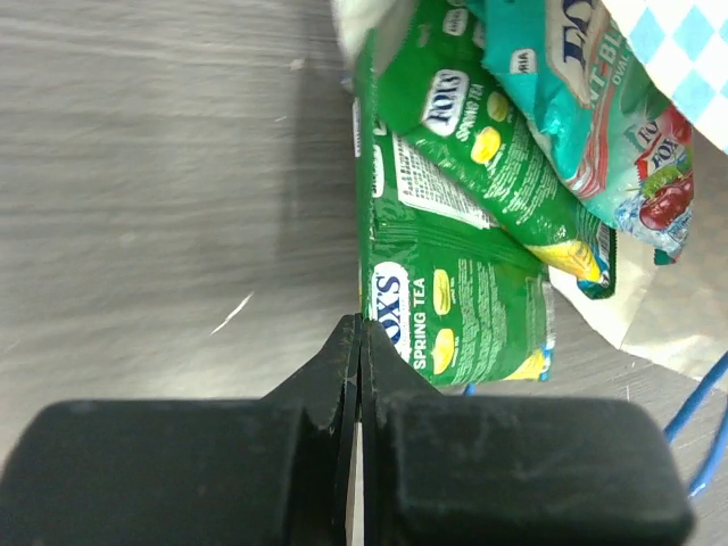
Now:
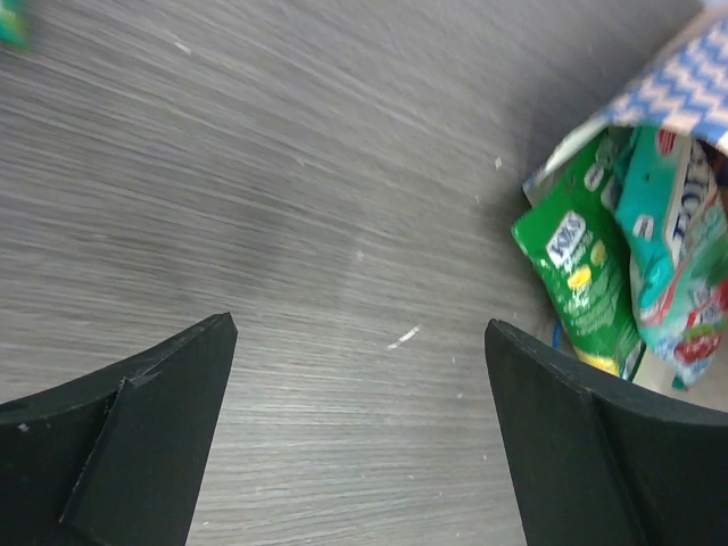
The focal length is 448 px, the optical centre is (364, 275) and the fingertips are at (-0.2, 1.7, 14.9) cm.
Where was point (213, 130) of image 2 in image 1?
out of view
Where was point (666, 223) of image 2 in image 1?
[549, 47]
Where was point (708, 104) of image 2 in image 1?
out of view
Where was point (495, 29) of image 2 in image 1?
out of view
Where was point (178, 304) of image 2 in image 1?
out of view
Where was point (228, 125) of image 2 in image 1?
out of view
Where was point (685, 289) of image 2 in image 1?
[621, 131]
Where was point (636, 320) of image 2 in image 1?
[571, 191]
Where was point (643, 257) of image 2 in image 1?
[526, 102]
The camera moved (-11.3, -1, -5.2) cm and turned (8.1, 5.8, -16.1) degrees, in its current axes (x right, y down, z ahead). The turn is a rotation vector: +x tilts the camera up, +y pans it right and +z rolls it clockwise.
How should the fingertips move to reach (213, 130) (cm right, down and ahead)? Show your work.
In image 1: out of view, so can't triangulate
Estimated depth ≈ 18.9 cm
Right of the camera = (x − centre x) × depth / focal length = (213 − 364) × 18.9 / 448 = -6.4 cm
Down from the camera = (y − centre y) × depth / focal length = (130 − 275) × 18.9 / 448 = -6.1 cm
From the fingertips = (right, down, depth) − fingertips = (-6.4, -6.1, 18.9) − (-0.2, 1.7, 14.9) = (-6.2, -7.8, 4.0) cm
Would closing now pinch that exact spot? no
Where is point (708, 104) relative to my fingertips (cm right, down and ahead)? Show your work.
In image 1: out of view, so can't triangulate
Estimated depth ≈ 20.4 cm
Right of the camera ≈ 15.9 cm
Down from the camera ≈ -7.9 cm
From the fingertips = (right, down, depth) − fingertips = (15.9, -7.9, 20.4) − (-0.2, 1.7, 14.9) = (16.1, -9.6, 5.5) cm
Would closing now pinch that exact spot? no
